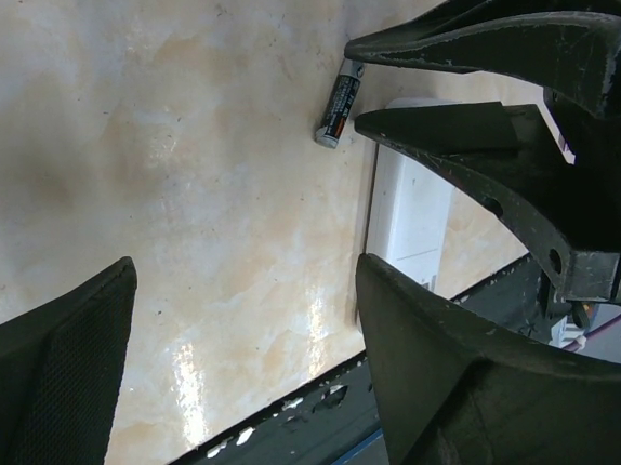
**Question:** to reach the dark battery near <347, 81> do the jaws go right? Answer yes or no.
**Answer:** Yes.

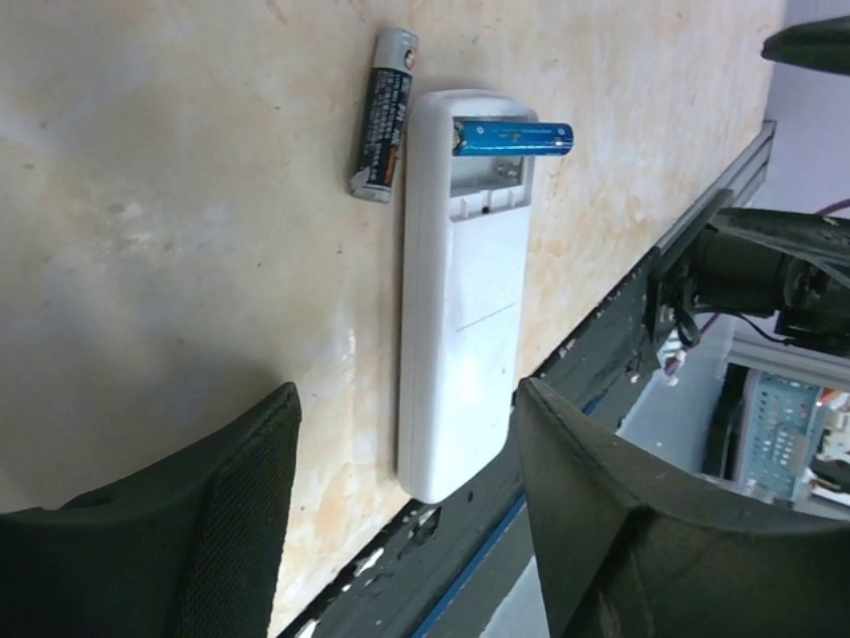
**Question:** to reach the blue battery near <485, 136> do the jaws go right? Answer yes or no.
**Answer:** Yes.

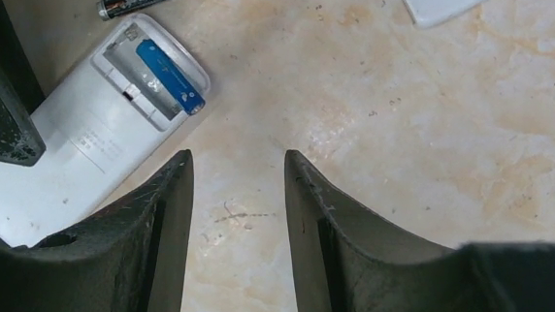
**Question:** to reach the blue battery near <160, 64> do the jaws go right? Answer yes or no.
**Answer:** No.

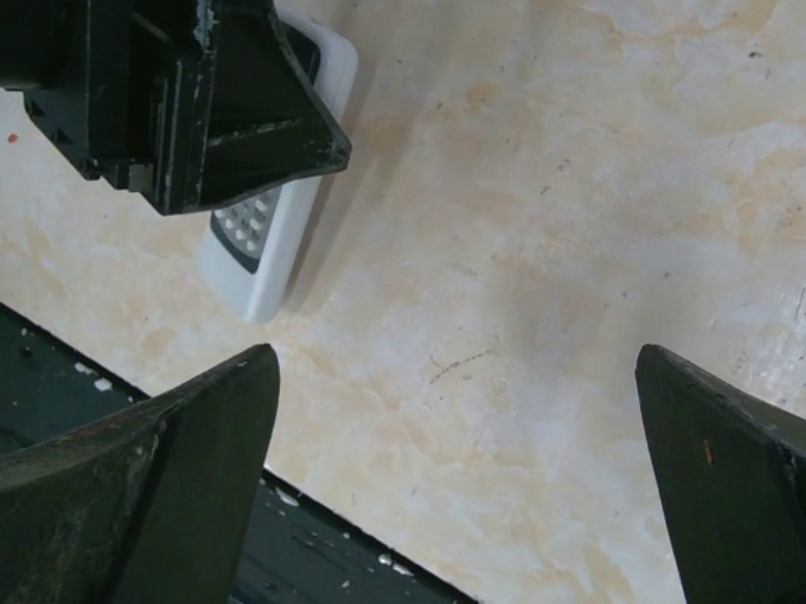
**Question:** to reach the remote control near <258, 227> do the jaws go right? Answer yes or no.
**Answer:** No.

